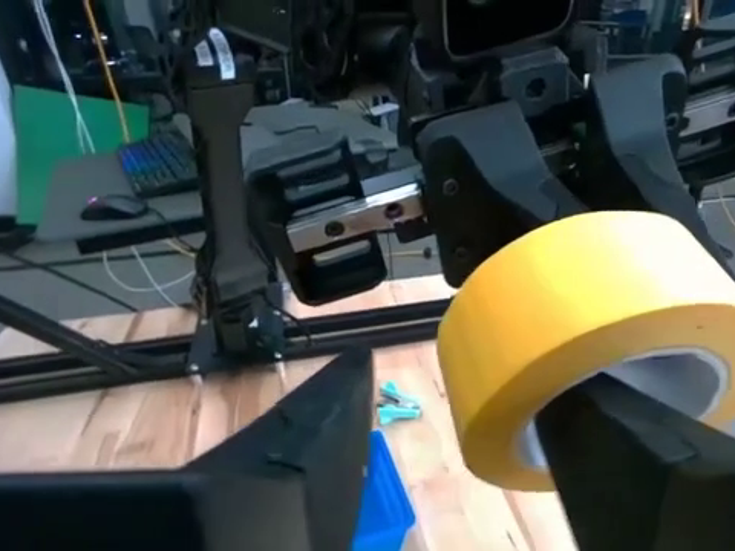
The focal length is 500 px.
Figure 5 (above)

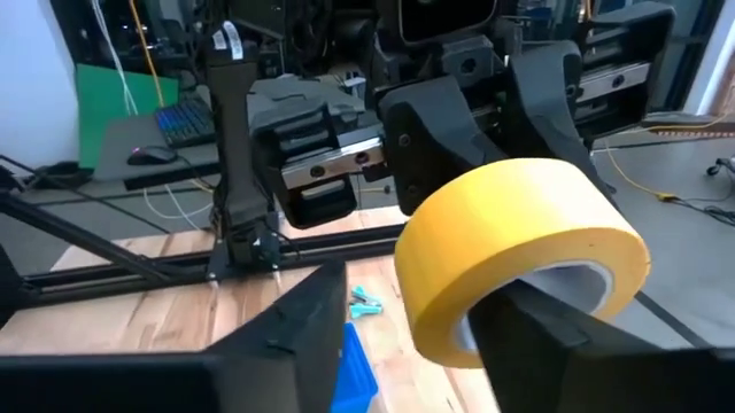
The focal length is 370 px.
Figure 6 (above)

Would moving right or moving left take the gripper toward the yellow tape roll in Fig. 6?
right
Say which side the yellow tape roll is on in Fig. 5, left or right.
right
